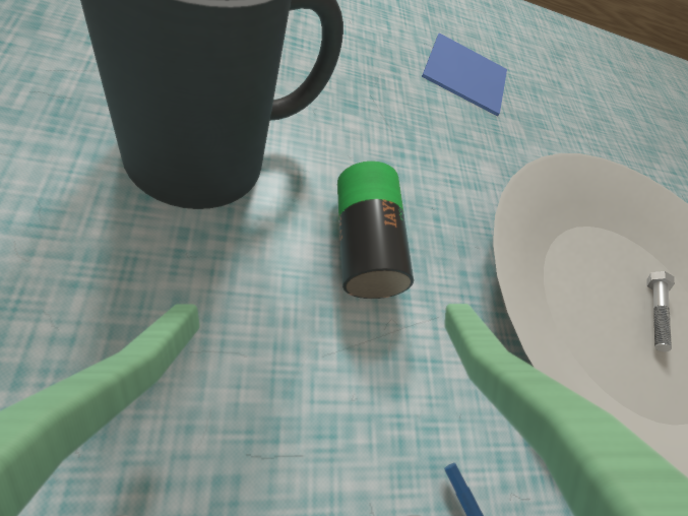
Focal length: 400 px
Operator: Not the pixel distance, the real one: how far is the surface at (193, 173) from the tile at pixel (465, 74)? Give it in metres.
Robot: 0.25 m
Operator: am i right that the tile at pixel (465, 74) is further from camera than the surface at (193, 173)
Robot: yes
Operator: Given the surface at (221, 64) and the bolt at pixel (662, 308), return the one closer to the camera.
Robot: the surface at (221, 64)
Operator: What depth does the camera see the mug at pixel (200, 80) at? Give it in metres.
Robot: 0.13 m
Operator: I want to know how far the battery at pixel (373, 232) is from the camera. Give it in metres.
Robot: 0.18 m
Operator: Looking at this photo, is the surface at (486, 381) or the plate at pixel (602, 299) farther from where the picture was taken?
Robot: the plate at pixel (602, 299)
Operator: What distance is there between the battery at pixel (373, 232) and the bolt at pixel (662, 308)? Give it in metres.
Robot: 0.20 m
